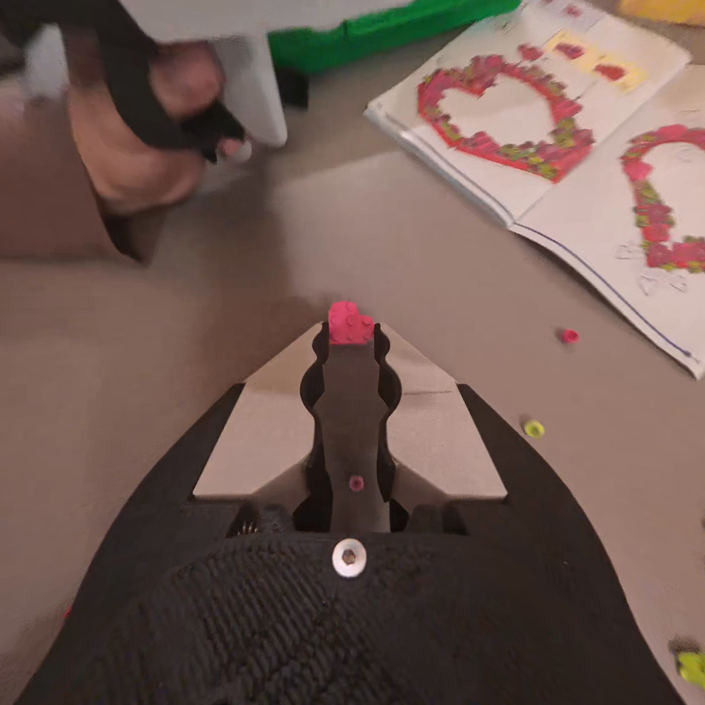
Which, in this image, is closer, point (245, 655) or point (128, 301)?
point (245, 655)

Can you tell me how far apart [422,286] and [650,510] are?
15.6cm

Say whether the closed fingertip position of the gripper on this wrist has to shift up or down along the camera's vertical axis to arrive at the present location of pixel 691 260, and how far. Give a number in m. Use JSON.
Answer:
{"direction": "up", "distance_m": 0.037}

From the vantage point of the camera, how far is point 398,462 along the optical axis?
0.070 meters

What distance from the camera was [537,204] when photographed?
0.176 m

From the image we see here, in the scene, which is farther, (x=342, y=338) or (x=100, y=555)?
(x=342, y=338)

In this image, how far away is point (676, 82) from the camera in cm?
18.8

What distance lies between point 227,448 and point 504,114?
251 mm

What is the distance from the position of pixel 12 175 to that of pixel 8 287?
0.082 metres

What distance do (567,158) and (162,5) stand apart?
21.4cm

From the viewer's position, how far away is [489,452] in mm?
73

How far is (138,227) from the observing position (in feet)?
0.642

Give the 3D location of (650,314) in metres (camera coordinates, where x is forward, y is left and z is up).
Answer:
(0.158, -0.159, 0.020)

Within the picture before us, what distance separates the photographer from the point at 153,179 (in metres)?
0.140

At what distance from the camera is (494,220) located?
0.592 feet

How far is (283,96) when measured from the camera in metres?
0.176

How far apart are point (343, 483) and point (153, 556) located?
4.26 inches

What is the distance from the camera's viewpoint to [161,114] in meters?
0.097

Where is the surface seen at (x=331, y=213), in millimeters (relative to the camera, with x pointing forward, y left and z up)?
(189, 13, 89)

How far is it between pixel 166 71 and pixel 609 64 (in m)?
0.271

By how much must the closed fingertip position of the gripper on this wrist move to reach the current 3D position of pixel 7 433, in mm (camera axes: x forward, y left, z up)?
(16, 197, -60)

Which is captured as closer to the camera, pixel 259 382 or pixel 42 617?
pixel 259 382

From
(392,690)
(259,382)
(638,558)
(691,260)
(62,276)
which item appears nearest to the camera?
(392,690)

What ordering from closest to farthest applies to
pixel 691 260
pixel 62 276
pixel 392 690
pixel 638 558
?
pixel 392 690, pixel 638 558, pixel 691 260, pixel 62 276

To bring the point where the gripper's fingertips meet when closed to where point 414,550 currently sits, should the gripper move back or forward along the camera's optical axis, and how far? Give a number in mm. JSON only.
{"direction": "back", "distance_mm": 102}

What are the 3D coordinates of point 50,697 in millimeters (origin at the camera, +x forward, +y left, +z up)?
(40, 40, -46)

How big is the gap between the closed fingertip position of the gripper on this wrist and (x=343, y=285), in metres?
0.036
